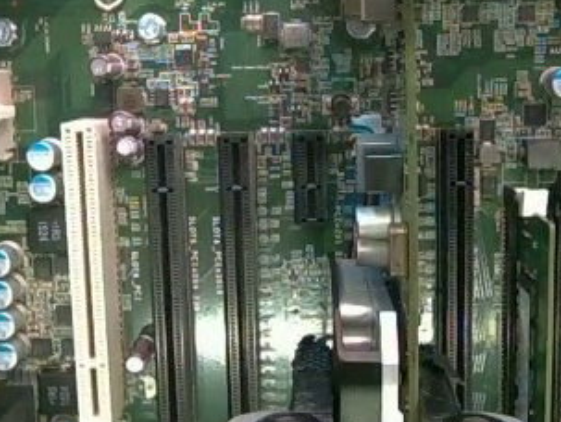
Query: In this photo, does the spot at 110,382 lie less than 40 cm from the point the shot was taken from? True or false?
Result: true
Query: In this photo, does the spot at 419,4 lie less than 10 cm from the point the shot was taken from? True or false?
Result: false
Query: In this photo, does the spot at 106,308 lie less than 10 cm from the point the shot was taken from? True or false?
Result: false
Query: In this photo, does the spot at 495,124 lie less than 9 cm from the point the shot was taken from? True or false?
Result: false
